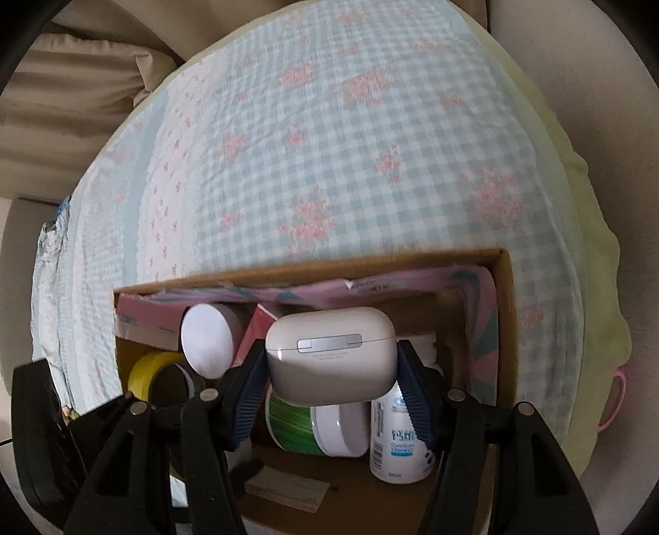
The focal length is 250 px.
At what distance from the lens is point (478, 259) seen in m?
0.08

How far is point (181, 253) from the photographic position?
0.28 meters

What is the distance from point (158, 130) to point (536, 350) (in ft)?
2.10

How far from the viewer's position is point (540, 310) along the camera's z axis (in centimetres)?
13.7

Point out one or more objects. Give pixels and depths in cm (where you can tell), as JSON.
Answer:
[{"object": "box", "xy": [505, 329], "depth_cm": 7.6}, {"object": "paper label", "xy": [288, 490], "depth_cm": 13.4}, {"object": "white earbud case", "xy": [330, 354], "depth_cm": 10.3}, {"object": "pillow", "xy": [61, 82]}, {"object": "blue-and-white checked bedspread", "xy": [330, 144], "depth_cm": 20.8}]

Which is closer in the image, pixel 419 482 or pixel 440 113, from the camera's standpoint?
pixel 419 482

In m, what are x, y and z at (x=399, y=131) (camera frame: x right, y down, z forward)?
(0.060, -0.128, 0.184)

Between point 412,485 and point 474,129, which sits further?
point 474,129

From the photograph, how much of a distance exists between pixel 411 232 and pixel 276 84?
25.3 cm

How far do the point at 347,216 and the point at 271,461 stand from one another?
0.719 feet

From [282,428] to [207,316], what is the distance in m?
0.11

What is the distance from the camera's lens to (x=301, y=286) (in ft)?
0.39

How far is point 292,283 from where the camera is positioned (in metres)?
0.12

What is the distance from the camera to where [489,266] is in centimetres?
8.4

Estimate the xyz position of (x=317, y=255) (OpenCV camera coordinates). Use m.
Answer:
(-0.010, -0.021, 0.209)

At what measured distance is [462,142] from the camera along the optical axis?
0.536 ft

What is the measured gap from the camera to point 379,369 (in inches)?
4.06

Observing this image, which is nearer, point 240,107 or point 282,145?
point 282,145
